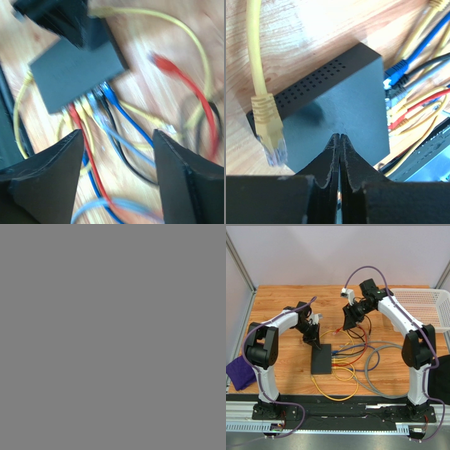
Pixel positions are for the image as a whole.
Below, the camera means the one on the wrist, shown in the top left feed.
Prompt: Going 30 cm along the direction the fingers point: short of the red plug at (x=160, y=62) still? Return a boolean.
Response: false

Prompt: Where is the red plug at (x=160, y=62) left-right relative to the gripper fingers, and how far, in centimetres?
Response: right: 5.9 cm

